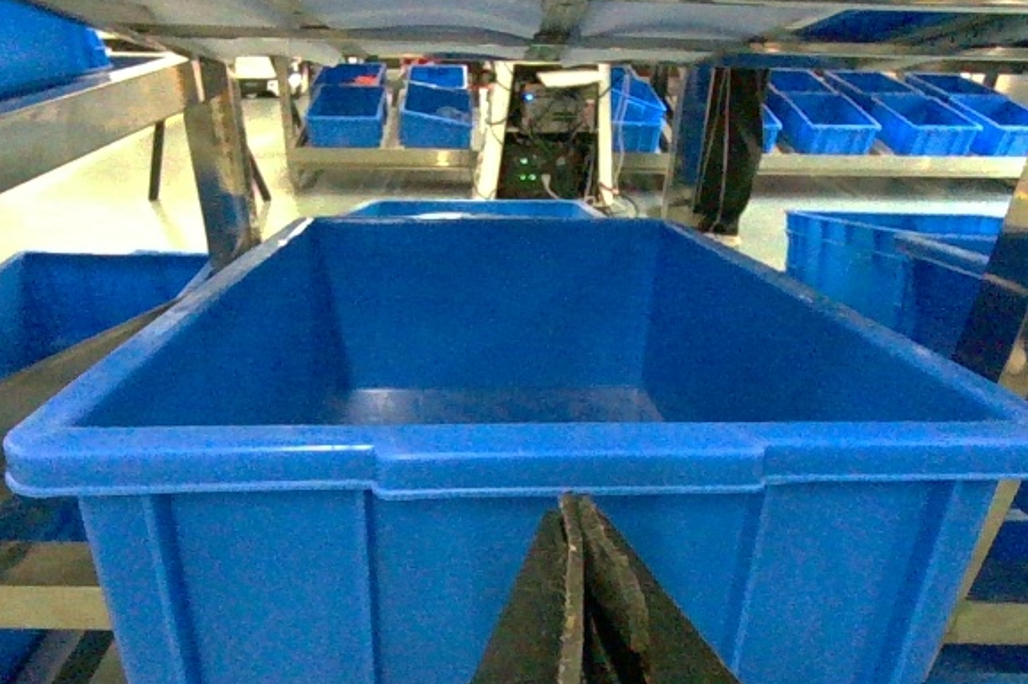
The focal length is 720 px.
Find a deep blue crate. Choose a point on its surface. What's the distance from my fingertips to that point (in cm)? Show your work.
Where the fingertips would meet: pixel (571, 537), depth ≈ 10.0 cm
Deep blue crate: pixel (339, 506), depth ≈ 22.2 cm
Ahead = object depth − fingertip depth = 22.2 − 10.0 = 12.2 cm
Right of the fingertips ≈ -6.1 cm
Down from the fingertips ≈ 1.8 cm
Total distance = √(ahead² + right² + down²) = √(12.2² + (-6.1)² + 1.8²) = 13.8 cm
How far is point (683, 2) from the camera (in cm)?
50.4
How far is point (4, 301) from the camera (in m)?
1.10
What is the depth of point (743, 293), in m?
0.48
